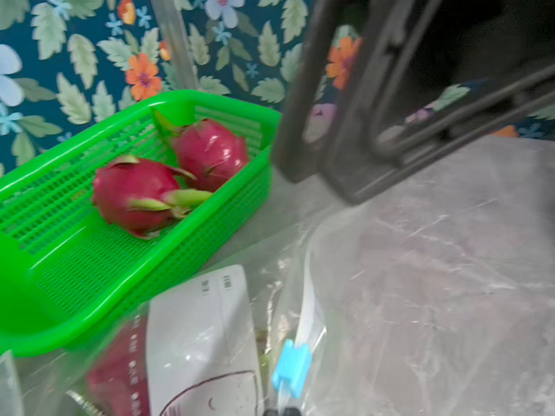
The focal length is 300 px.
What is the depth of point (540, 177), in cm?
44.0
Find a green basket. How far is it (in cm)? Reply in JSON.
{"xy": [36, 273], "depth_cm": 40.2}
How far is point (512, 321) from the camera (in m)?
0.304
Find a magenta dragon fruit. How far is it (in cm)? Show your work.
Location: (139, 198)
Endpoints: (103, 218), (178, 169)
Apparent size = √((178 − 103)² + (218 − 169)²) = 90 px
Real size ≈ 10.9 cm
Distance = focal length × real size / apparent size = 300 × 10.9 / 90 = 36.3 cm
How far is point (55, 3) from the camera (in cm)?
44.4
